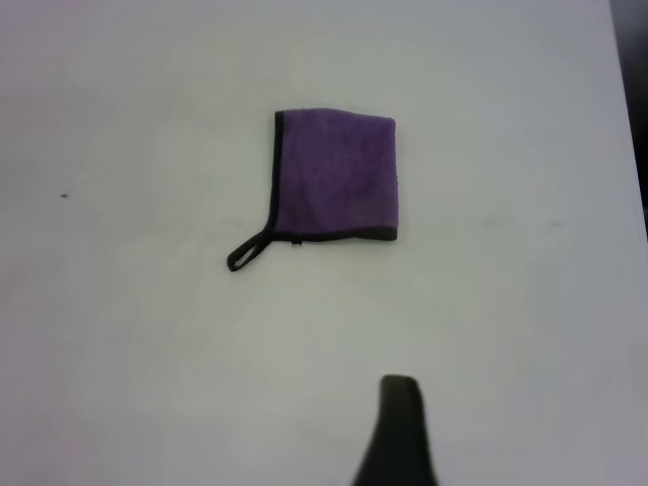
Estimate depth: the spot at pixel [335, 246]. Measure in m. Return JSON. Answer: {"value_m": 0.533}
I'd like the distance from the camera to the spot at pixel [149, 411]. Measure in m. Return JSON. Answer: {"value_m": 0.469}
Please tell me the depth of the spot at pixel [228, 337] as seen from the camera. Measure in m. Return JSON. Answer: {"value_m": 0.495}
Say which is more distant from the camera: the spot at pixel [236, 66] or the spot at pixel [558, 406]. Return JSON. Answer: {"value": "spot at pixel [236, 66]"}
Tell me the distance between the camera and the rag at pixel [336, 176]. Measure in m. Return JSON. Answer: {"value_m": 0.542}
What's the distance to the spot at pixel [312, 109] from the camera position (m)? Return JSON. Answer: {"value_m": 0.570}
